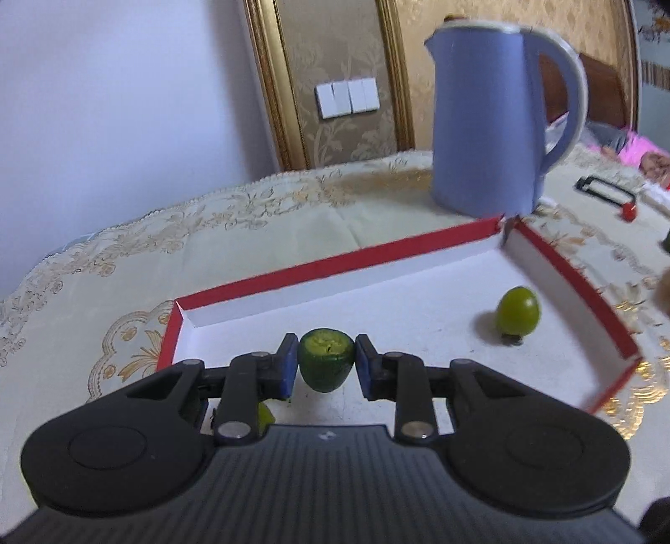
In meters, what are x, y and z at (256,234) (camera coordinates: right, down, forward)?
(-0.088, -0.037, 0.383)

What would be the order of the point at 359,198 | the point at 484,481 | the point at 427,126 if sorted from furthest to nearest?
the point at 427,126
the point at 359,198
the point at 484,481

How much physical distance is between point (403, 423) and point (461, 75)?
337mm

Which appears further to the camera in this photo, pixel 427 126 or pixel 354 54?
pixel 427 126

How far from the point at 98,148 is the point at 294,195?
0.620m

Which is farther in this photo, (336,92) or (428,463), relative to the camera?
(336,92)

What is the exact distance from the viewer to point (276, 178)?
21.51 inches

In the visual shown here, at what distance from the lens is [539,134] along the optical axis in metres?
0.274

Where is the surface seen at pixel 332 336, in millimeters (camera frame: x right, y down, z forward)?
(2, 32, 137)

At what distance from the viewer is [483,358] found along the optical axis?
0.189 metres

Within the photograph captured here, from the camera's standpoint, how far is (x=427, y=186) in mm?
431

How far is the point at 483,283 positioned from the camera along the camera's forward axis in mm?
243

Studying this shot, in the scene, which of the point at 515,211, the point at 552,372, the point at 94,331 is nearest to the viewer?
the point at 552,372

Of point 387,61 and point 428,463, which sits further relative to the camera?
point 387,61

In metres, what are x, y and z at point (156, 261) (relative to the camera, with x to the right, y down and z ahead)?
(-0.229, -0.004, 0.375)

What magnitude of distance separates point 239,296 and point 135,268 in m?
0.225

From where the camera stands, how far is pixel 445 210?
14.49 inches

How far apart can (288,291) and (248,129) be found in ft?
2.230

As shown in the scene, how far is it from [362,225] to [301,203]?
0.117 m

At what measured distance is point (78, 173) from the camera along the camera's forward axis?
0.628 meters

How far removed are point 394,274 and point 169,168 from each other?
73.3cm

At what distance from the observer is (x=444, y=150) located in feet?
1.107

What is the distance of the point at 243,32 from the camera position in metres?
0.615
